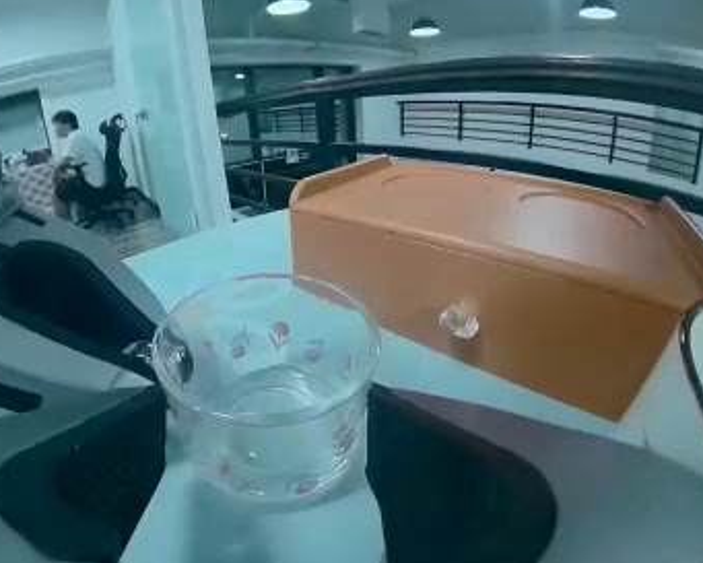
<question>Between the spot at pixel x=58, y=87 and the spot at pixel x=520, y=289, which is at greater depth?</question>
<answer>The spot at pixel x=58, y=87.</answer>
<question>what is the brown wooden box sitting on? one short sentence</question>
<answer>the brown box is on a white table.</answer>
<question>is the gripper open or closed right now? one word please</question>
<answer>open</answer>
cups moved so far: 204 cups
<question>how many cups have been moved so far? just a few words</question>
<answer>204 cups</answer>
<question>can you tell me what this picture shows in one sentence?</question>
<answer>a gripper is near a clear glass cup on a white table, with a brown wooden box behind it and a person sitting in an office in the background.</answer>
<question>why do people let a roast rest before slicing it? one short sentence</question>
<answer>resting helps the meat hold onto its juices when it's cut.</answer>
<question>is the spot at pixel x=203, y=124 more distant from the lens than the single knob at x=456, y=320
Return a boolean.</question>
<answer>True</answer>
